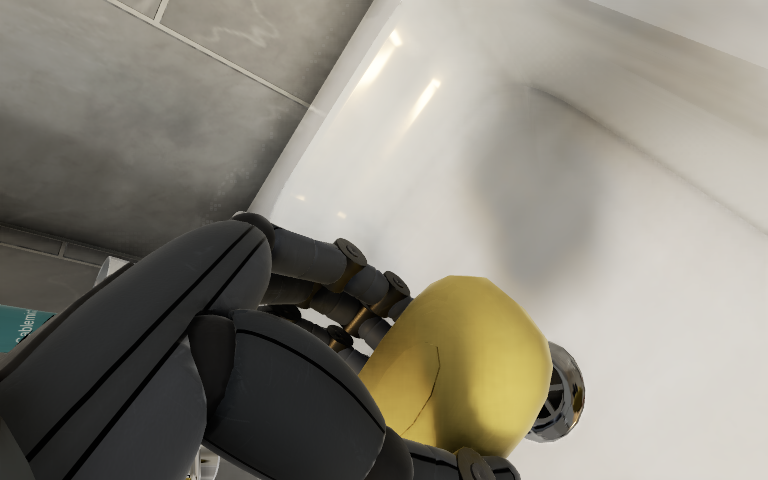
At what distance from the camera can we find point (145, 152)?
0.462 metres

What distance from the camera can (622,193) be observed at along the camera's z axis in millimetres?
271

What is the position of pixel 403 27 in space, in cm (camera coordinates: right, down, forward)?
(1.6, -17.1, 37.1)

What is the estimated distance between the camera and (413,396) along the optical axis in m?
0.133

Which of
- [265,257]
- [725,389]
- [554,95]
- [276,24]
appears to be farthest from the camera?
[276,24]

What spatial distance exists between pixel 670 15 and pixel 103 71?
0.428m

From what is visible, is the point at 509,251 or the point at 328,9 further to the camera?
the point at 328,9

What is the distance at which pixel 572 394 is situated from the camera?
262 millimetres

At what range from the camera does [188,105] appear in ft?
1.464

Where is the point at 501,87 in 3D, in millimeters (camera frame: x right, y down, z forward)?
(94, -122, 370)

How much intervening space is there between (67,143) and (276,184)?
19.6 cm

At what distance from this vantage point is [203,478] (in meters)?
0.207

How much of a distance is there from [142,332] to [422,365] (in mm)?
84

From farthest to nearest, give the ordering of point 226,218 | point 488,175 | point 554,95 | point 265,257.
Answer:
point 226,218, point 488,175, point 554,95, point 265,257

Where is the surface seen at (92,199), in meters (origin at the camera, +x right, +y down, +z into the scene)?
(-0.299, -0.042, 0.475)

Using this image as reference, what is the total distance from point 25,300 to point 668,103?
512mm

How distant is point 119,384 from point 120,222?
0.507 m

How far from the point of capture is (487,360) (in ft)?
0.391

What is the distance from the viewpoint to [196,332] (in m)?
0.076

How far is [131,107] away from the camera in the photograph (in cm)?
43.2

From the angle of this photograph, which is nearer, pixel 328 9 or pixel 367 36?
pixel 367 36

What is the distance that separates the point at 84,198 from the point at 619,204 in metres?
0.487

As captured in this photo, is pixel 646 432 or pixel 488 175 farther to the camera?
pixel 488 175
